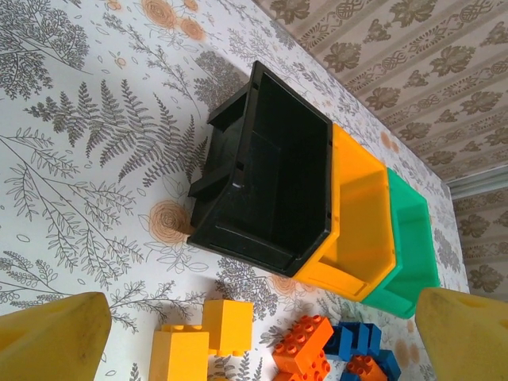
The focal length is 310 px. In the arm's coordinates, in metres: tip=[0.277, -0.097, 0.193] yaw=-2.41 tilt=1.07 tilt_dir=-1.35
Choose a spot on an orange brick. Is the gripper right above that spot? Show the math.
Orange brick: at (300, 347)
Spot straight below the gripper: (93, 320)
Gap right in the picture ≈ 0.182 m
Gap up in the picture ≈ -0.023 m
Picture right, in the arm's axes = (cos(yaw), sin(yaw)) = (cos(-2.41), sin(-2.41)) = (-0.744, -0.668)
Picture up, in the arm's axes = (-sin(yaw), cos(yaw)) = (0.668, -0.744)
Move = gap right × picture right + gap up × picture up = 0.182 × (-0.744, -0.668) + (-0.023) × (0.668, -0.744) = (-0.151, -0.104) m
Target = tip + move = (0.277, -0.097) + (-0.151, -0.104) = (0.126, -0.201) m
Length of the move = √((-0.151)² + (-0.104)²) = 0.183 m
Lined up (within 0.02 m)? 0.183 ≥ 0.02, so no
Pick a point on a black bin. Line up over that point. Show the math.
Black bin: at (262, 213)
Spot straight below the gripper: (93, 320)
Gap right in the picture ≈ 0.157 m
Gap up in the picture ≈ 0.113 m
Picture right, in the arm's axes = (cos(yaw), sin(yaw)) = (cos(-2.41), sin(-2.41)) = (-0.744, -0.668)
Picture up, in the arm's axes = (-sin(yaw), cos(yaw)) = (0.668, -0.744)
Move = gap right × picture right + gap up × picture up = 0.157 × (-0.744, -0.668) + 0.113 × (0.668, -0.744) = (-0.041, -0.189) m
Target = tip + move = (0.277, -0.097) + (-0.041, -0.189) = (0.236, -0.286) m
Length of the move = √((-0.041)² + (-0.189)²) = 0.193 m
Already lined up (within 0.02 m)? 0.193 ≥ 0.02, so no
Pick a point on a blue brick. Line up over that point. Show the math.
Blue brick: at (337, 348)
Spot straight below the gripper: (93, 320)
Gap right in the picture ≈ 0.242 m
Gap up in the picture ≈ -0.028 m
Picture right, in the arm's axes = (cos(yaw), sin(yaw)) = (cos(-2.41), sin(-2.41)) = (-0.744, -0.668)
Picture up, in the arm's axes = (-sin(yaw), cos(yaw)) = (0.668, -0.744)
Move = gap right × picture right + gap up × picture up = 0.242 × (-0.744, -0.668) + (-0.028) × (0.668, -0.744) = (-0.199, -0.141) m
Target = tip + move = (0.277, -0.097) + (-0.199, -0.141) = (0.078, -0.238) m
Length of the move = √((-0.199)² + (-0.141)²) = 0.244 m
Already lined up (within 0.02 m)? 0.244 ≥ 0.02, so no
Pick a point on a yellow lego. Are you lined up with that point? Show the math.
Yellow lego: at (226, 317)
Spot straight below the gripper: (93, 320)
Gap right in the picture ≈ 0.093 m
Gap up in the picture ≈ 0.001 m
Picture right, in the arm's axes = (cos(yaw), sin(yaw)) = (cos(-2.41), sin(-2.41)) = (-0.744, -0.668)
Picture up, in the arm's axes = (-sin(yaw), cos(yaw)) = (0.668, -0.744)
Move = gap right × picture right + gap up × picture up = 0.093 × (-0.744, -0.668) + 0.001 × (0.668, -0.744) = (-0.069, -0.063) m
Target = tip + move = (0.277, -0.097) + (-0.069, -0.063) = (0.208, -0.160) m
Length of the move = √((-0.069)² + (-0.063)²) = 0.093 m
Lined up (within 0.02 m)? 0.093 ≥ 0.02, so no
